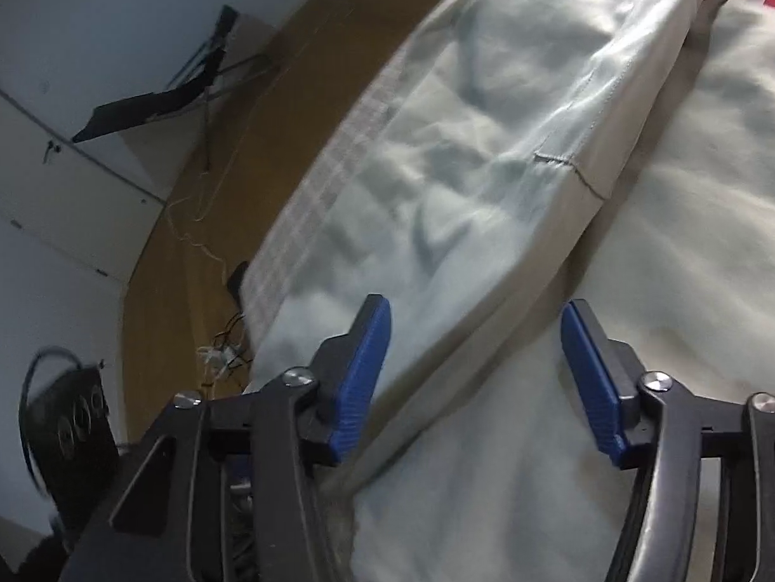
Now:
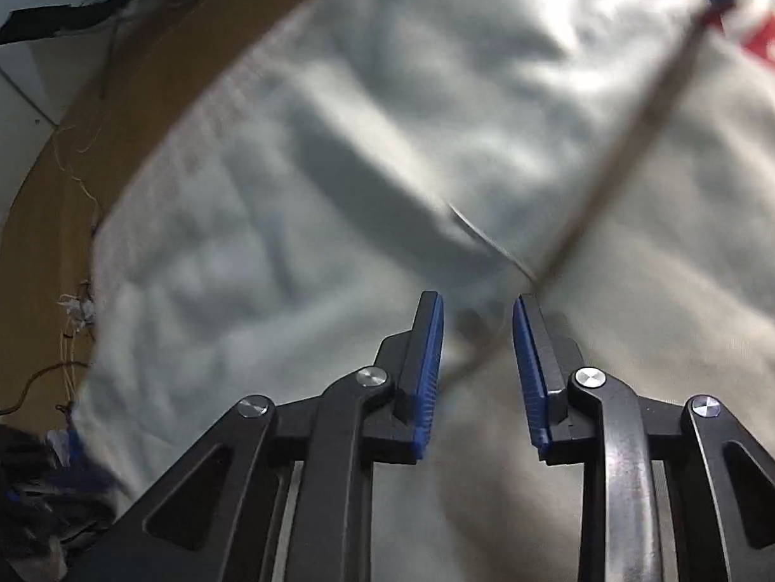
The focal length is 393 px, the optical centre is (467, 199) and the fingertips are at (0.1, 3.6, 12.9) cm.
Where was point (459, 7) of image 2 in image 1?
[522, 23]
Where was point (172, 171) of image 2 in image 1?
[313, 209]
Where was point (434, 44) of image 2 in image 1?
[511, 55]
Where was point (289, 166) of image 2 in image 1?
[419, 174]
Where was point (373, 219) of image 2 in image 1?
[495, 195]
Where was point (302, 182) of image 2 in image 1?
[432, 183]
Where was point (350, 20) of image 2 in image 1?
[442, 52]
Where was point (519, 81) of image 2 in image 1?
[581, 68]
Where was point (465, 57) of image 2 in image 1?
[537, 59]
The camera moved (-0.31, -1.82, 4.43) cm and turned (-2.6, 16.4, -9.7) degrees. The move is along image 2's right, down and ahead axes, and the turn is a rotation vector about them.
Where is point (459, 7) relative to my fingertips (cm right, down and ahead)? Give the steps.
Same point in image 1: (522, 23)
Lens distortion: too large to triangulate
Depth ≈ 21.7 cm
Right of the camera ≈ -0.5 cm
Down from the camera ≈ -11.5 cm
From the fingertips = (right, down, depth) - fingertips = (-0.5, -11.5, 21.7) - (0.1, 3.6, 12.9) = (-0.6, -15.1, 8.8) cm
Between the fingers? no
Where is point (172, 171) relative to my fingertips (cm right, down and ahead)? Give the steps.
Same point in image 1: (313, 209)
Lens distortion: too large to triangulate
Depth ≈ 24.6 cm
Right of the camera ≈ -23.5 cm
Down from the camera ≈ -2.2 cm
From the fingertips = (right, down, depth) - fingertips = (-23.5, -2.2, 24.6) - (0.1, 3.6, 12.9) = (-23.6, -5.8, 11.7) cm
Between the fingers? no
